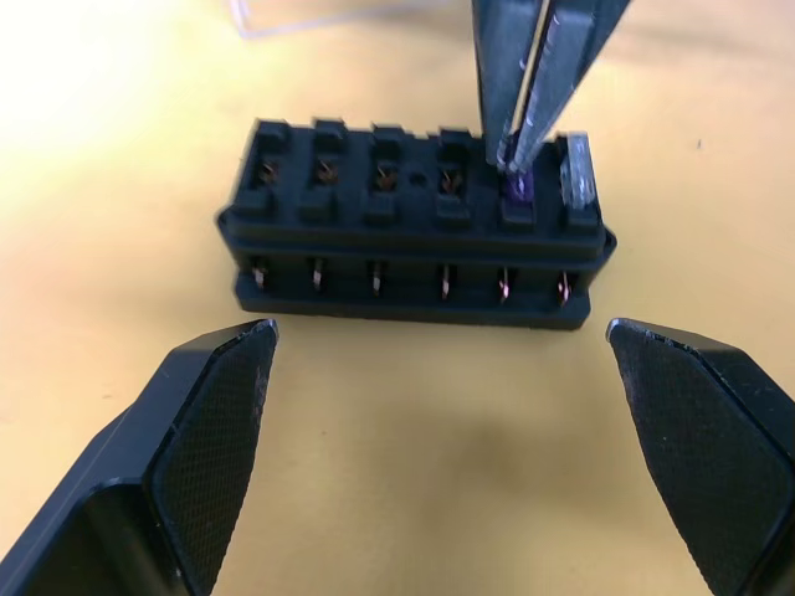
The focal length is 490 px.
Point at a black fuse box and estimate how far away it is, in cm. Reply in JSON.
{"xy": [385, 222], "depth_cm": 11.1}
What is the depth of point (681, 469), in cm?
7.7
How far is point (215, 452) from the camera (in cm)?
7.0
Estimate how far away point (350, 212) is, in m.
0.114
